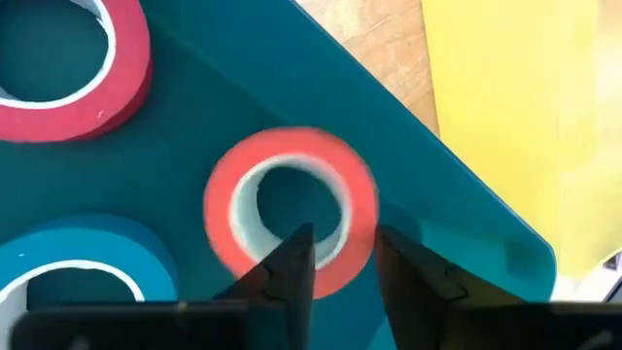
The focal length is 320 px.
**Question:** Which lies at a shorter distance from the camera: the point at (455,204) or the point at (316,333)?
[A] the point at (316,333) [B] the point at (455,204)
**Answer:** B

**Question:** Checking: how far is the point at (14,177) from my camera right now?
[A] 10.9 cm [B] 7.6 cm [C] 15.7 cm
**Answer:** A

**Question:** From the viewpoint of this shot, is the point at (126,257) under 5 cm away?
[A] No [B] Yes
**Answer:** A

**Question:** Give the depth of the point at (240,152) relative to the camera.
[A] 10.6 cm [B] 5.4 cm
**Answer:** A

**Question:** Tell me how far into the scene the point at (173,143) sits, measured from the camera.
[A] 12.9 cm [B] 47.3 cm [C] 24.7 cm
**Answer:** A

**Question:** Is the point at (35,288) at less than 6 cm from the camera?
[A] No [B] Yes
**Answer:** A

